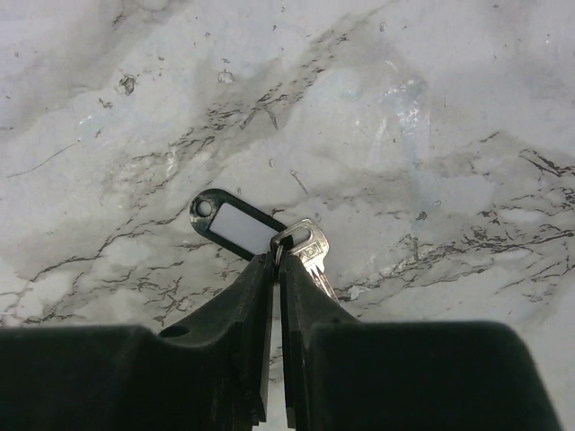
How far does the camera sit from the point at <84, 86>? Estimated at 15 centimetres.
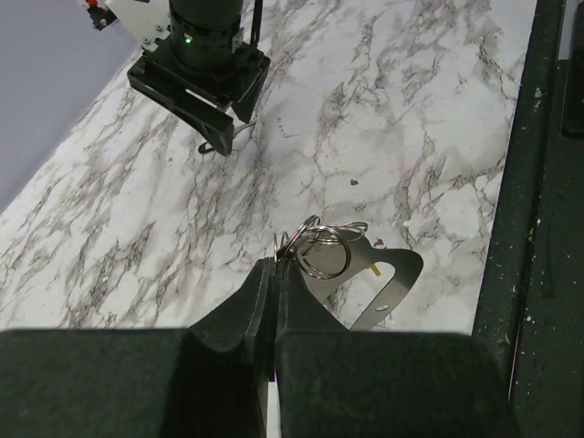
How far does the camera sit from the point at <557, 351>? Estimated at 26 centimetres.
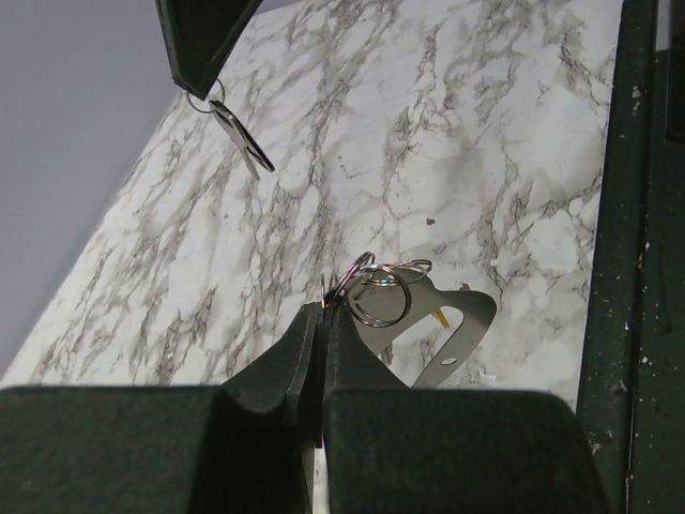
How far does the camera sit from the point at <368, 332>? Estimated at 15 centimetres.
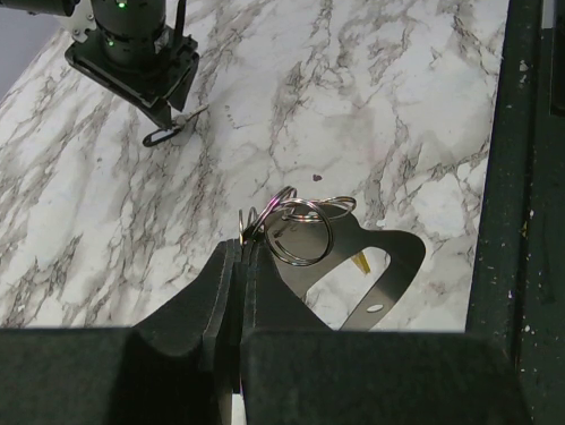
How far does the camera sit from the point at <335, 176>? Estimated at 40 centimetres.
